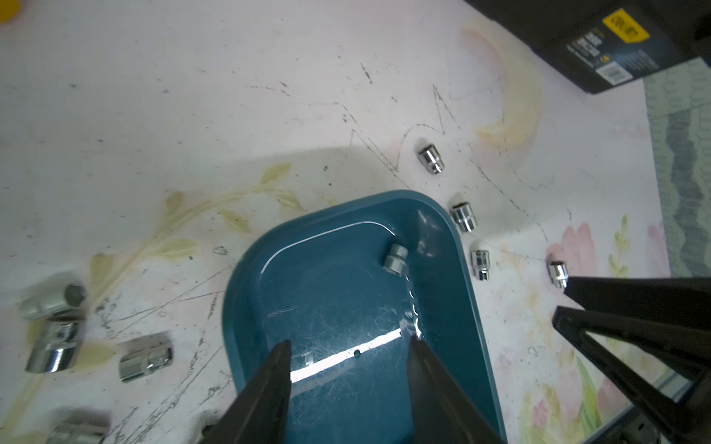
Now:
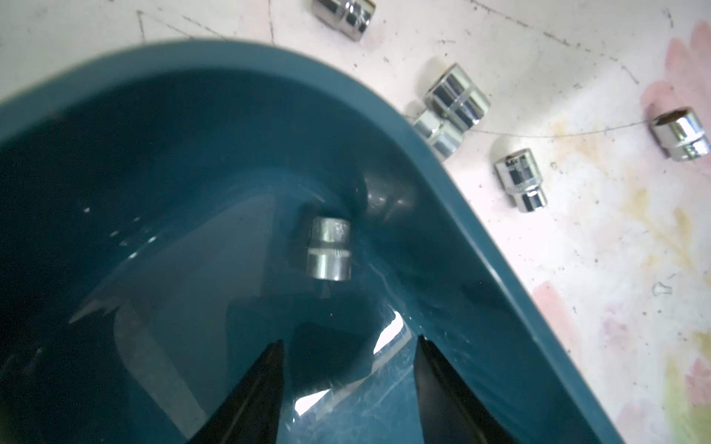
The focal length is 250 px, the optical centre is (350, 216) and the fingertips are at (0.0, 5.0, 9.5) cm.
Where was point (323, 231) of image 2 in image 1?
[397, 250]
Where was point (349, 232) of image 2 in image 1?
[407, 255]
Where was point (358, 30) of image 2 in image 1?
[434, 172]
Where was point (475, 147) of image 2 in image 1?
[465, 240]
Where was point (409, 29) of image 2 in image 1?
[452, 175]
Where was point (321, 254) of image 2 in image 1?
[394, 259]
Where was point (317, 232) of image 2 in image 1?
[394, 249]
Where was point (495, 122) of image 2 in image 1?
[476, 232]
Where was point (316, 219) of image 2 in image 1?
[395, 244]
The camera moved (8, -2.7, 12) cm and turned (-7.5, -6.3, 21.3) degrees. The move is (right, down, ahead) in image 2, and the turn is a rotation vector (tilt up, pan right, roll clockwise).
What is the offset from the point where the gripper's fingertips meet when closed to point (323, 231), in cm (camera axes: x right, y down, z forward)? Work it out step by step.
Same point in image 1: (397, 250)
Lens distortion: small
With the camera's turn undone = (397, 250) rotated by (7.5, 6.3, -21.3) degrees = (429, 193)
Parallax in x = 429 − 323 = 106 px
Pixels from centre = 429 − 350 = 79 px
Depth = (focal length × move right − pixels from centre × move ahead) ÷ parallax = (250 × 8 − 79 × 12) ÷ 106 = (2000 − 948) ÷ 106 = 1052 ÷ 106 = 9.9 cm
Right of the camera = (x − centre x) × depth ÷ focal length = (323 − 350) × 9.9 ÷ 250 = -1.1 cm
Down from the camera = (y − centre y) × depth ÷ focal length = (231 − 216) × 9.9 ÷ 250 = 0.6 cm
From the fingertips = (right, down, depth) − fingertips = (-1.1, 0.6, 9.9) − (0.0, 5.0, 9.5) = (-1.1, -4.4, 0.4) cm
Between the fingers? no
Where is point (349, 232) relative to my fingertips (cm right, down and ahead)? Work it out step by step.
Same point in image 1: (407, 255)
Lens distortion: small
With the camera's turn undone = (407, 255) rotated by (7.5, 6.3, -21.3) degrees = (440, 194)
Parallax in x = 440 − 349 = 91 px
Pixels from centre = 440 − 350 = 90 px
Depth = (focal length × move right − pixels from centre × move ahead) ÷ parallax = (250 × 8 − 90 × 12) ÷ 91 = (2000 − 1080) ÷ 91 = 920 ÷ 91 = 10.1 cm
Right of the camera = (x − centre x) × depth ÷ focal length = (349 − 350) × 10.1 ÷ 250 = 0.0 cm
Down from the camera = (y − centre y) × depth ÷ focal length = (232 − 216) × 10.1 ÷ 250 = 0.6 cm
From the fingertips = (right, down, depth) − fingertips = (0.0, 0.6, 10.1) − (0.0, 5.0, 9.5) = (0.0, -4.4, 0.6) cm
Between the fingers? no
